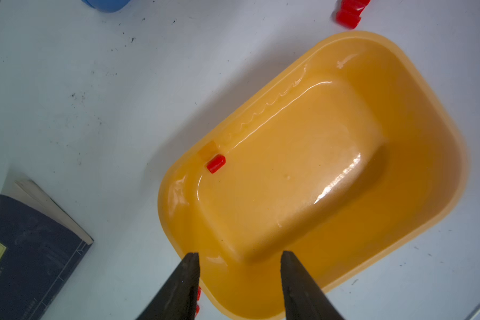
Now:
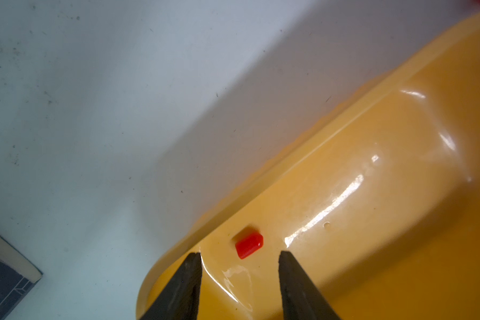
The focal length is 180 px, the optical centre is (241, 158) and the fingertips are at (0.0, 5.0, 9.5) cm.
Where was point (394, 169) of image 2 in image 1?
[329, 138]
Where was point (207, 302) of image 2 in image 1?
[200, 235]
